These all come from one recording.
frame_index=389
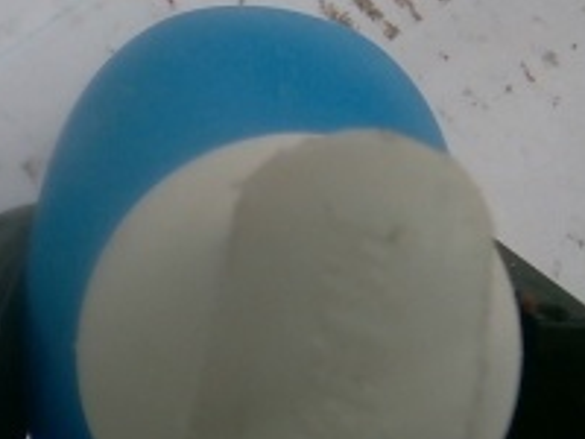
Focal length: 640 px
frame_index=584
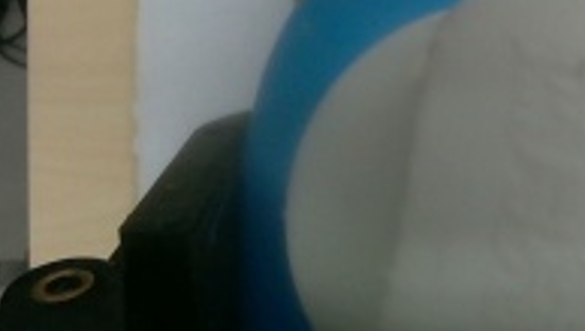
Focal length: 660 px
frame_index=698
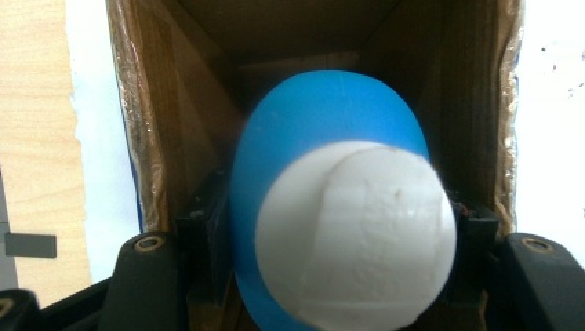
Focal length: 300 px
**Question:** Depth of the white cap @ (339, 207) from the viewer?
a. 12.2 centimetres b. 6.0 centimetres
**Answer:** b. 6.0 centimetres

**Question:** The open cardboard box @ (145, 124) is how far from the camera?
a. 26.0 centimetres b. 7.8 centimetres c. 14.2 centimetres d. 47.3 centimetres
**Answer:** b. 7.8 centimetres

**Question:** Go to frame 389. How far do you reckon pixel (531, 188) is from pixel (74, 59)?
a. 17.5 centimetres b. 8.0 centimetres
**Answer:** a. 17.5 centimetres

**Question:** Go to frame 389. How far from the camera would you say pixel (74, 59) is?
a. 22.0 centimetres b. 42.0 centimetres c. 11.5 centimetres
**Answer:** a. 22.0 centimetres

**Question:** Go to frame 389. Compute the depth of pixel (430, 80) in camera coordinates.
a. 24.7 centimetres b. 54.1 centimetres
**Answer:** a. 24.7 centimetres

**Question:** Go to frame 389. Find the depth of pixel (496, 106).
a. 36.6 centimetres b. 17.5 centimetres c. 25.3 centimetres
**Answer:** c. 25.3 centimetres

